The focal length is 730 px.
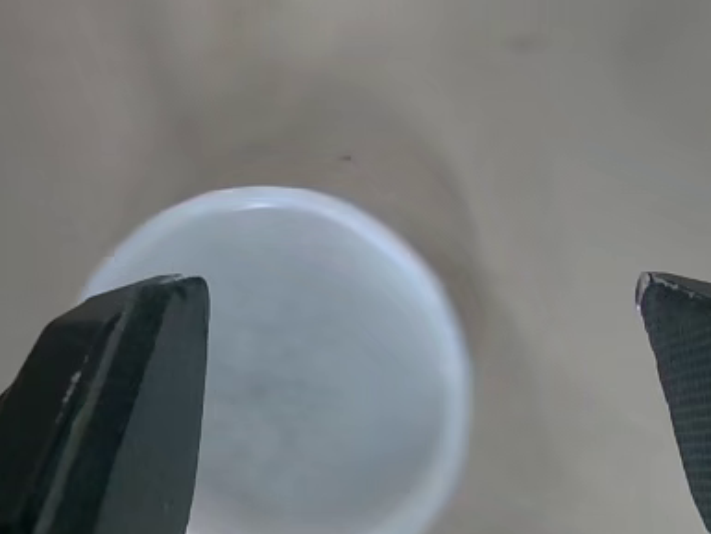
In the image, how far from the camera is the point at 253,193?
0.132 m

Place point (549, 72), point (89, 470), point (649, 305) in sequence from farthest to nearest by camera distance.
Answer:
point (549, 72) → point (649, 305) → point (89, 470)

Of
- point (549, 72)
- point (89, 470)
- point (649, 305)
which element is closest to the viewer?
point (89, 470)

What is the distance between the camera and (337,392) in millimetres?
131

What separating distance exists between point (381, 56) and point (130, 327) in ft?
0.258

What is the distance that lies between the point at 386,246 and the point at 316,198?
15 mm

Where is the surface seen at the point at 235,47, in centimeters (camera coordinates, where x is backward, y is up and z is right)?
(-13.4, 4.1, -2.3)

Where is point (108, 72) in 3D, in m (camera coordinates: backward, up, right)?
(-0.136, 0.037, -0.047)

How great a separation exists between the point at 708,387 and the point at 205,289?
0.064 metres

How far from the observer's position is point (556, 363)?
0.128m

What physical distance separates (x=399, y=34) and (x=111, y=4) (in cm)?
5.6

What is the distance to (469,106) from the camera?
0.131 metres

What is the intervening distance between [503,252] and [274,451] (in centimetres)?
5.5

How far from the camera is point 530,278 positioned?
0.130 metres

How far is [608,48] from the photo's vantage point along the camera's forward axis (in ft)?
0.422

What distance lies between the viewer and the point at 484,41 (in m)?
0.131

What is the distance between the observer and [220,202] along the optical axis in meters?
0.132

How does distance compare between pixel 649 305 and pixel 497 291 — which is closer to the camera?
pixel 649 305

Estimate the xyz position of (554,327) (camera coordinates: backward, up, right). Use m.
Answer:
(-0.129, -0.011, 0.035)

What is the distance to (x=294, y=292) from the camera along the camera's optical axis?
132mm

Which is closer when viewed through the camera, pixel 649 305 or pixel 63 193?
pixel 649 305

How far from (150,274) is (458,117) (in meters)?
0.063

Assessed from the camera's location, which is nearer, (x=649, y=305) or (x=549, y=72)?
(x=649, y=305)
